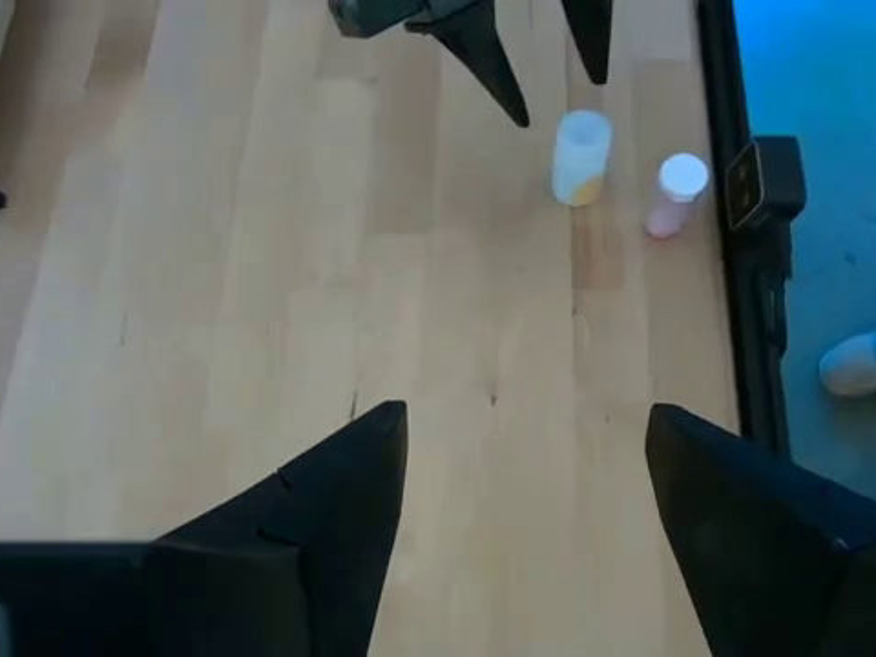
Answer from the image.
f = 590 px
Operator: If the white bottle seen at (x=584, y=126) must end up exactly halfway across the photo, which way does it travel, right or left?
Robot: left
Operator: Would a gripper starting at the left edge of the image have less or more risk of hitting the pink bottle seen at (x=681, y=170) than one at the right edge?
Robot: less
